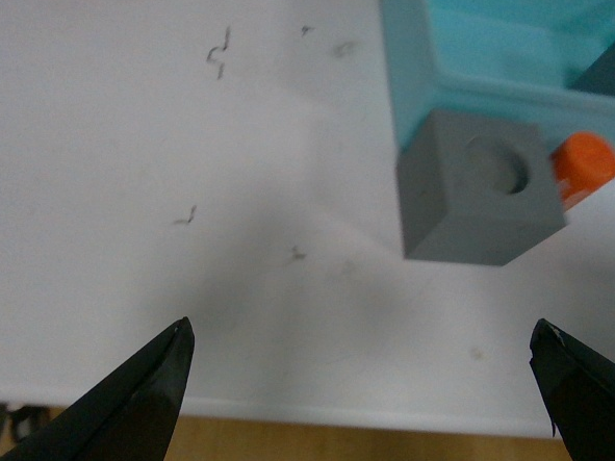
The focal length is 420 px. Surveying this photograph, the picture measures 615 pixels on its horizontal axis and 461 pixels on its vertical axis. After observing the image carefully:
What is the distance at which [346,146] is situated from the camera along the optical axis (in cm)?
38.2

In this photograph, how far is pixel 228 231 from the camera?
32.4cm

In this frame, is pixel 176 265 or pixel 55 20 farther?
pixel 55 20

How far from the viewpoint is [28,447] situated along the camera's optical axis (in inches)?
2.47

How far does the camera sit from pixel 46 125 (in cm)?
33.9

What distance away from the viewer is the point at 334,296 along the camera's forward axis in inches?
12.42

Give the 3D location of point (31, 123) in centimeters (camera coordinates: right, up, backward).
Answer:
(-22.2, 8.6, -33.7)

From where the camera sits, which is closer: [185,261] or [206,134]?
[185,261]

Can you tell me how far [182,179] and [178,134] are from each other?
4.5cm

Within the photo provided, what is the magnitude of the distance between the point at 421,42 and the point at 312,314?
0.758ft

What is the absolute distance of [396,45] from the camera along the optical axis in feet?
1.320

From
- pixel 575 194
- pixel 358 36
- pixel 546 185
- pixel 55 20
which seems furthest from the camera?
pixel 358 36

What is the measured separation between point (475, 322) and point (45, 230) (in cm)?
33.1

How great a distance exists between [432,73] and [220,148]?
18.1 centimetres

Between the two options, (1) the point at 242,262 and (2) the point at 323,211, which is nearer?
(1) the point at 242,262

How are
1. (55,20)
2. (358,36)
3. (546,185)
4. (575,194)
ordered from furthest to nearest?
(358,36) > (55,20) > (575,194) > (546,185)

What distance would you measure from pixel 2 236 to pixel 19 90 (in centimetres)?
13.6

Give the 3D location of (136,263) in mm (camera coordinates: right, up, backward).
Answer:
(-123, -24, -301)

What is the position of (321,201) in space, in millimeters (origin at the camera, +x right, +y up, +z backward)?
(11, 24, -351)

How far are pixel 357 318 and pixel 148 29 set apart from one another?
13.20 inches

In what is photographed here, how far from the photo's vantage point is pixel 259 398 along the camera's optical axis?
274 mm

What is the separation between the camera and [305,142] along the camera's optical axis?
1.235 ft

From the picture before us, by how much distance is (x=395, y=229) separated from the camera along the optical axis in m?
0.351
